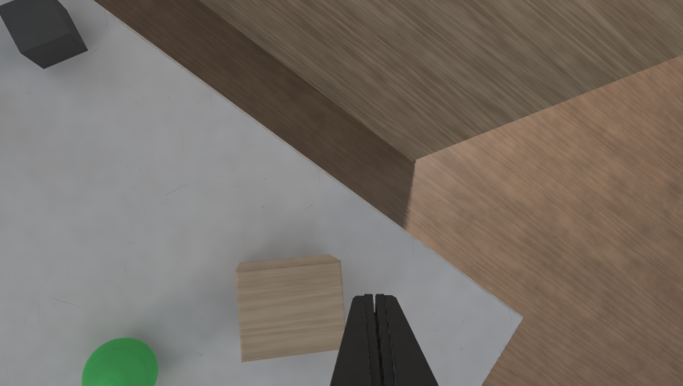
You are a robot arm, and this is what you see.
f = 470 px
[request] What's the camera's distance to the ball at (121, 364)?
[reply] ~25.4 centimeters.
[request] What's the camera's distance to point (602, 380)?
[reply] ~115.8 centimeters.
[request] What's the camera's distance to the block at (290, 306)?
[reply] ~25.6 centimeters.
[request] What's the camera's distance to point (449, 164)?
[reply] ~112.4 centimeters.
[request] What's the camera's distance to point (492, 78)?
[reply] ~59.9 centimeters.
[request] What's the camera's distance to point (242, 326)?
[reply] ~25.2 centimeters.
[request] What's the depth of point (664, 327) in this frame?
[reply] ~119.4 centimeters.
